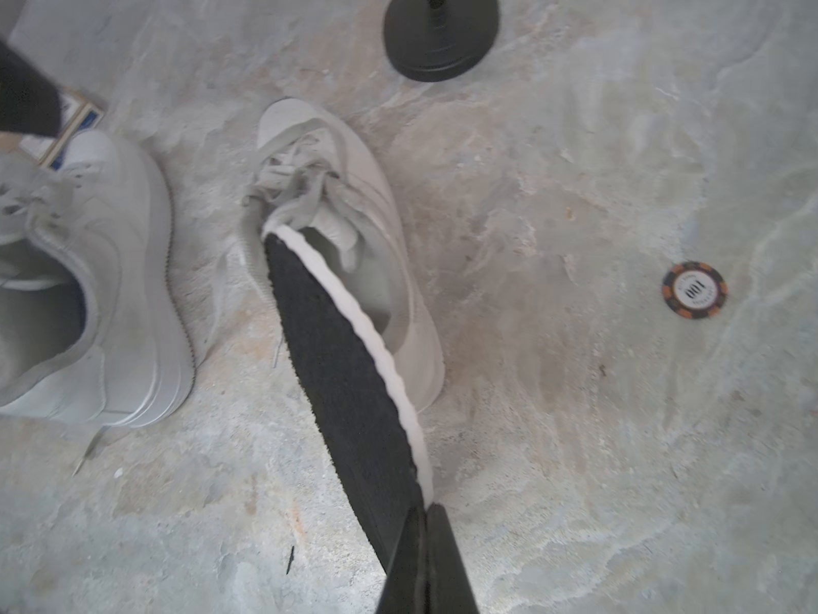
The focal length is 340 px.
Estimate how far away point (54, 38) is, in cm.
47.9
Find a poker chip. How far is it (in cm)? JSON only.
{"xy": [696, 290], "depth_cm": 25.3}
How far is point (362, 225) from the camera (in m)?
0.199
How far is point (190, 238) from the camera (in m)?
0.357
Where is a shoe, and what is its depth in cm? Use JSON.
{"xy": [59, 257], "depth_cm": 24.3}
